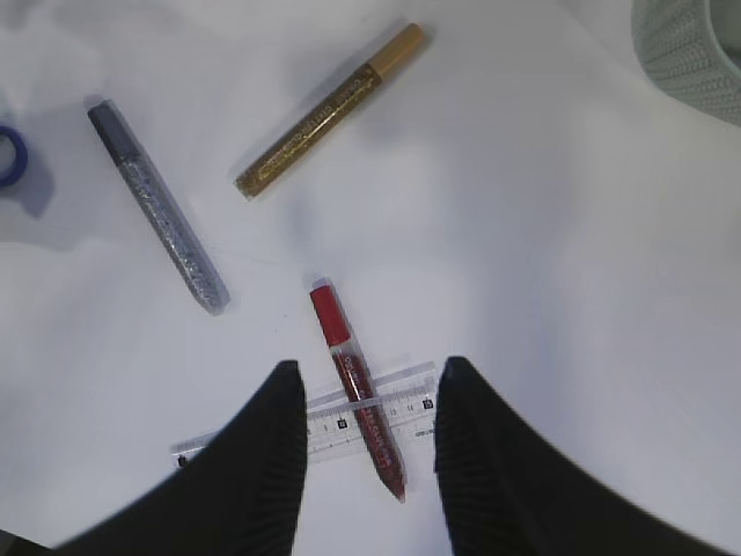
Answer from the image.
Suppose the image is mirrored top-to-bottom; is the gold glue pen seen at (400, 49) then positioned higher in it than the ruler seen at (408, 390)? No
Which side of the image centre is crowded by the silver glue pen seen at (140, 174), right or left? Left
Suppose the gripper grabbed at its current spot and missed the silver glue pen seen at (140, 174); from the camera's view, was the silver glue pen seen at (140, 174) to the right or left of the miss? Left
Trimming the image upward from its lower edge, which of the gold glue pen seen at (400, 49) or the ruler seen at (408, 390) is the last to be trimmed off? The gold glue pen
